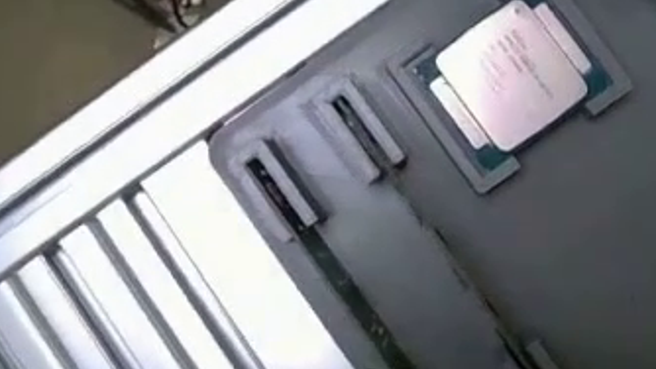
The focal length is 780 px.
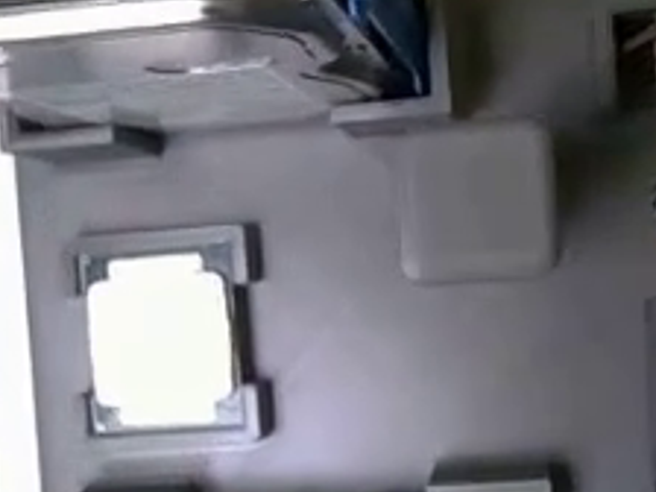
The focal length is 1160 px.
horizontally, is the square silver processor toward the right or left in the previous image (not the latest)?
right
